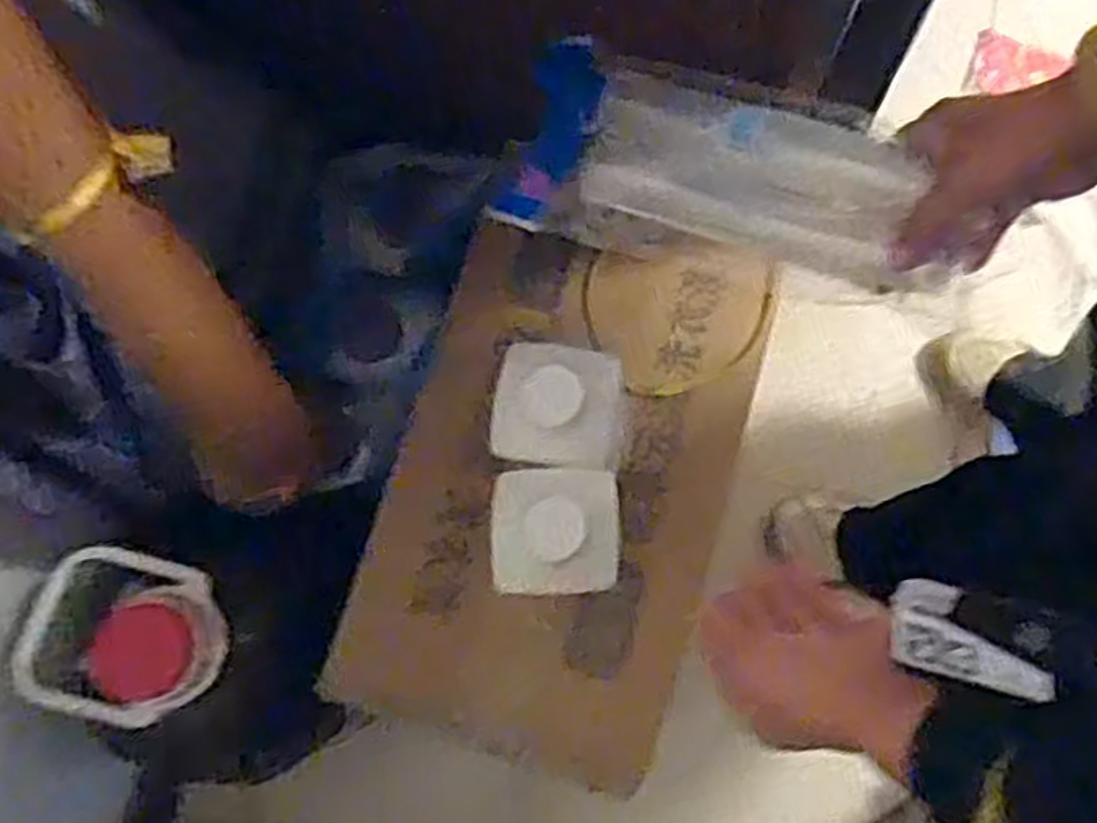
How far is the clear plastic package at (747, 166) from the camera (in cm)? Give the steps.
Opposite edges: (518, 154), (946, 276)
Physical size ≈ 25.3 cm
Size in the image = √((946 - 518)² + (276 - 154)²) = 445 px
Focal length ≈ 1040 px
Depth = focal length · physical size / size in the image = 1040 · 25.3 / 445 = 59.1 cm
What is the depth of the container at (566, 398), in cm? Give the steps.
Opposite edges: (490, 408), (626, 408)
Physical size ≈ 8.5 cm
Size in the image = 626 - 490 = 136 px
Depth = focal length · physical size / size in the image = 1040 · 8.5 / 136 = 65.0 cm
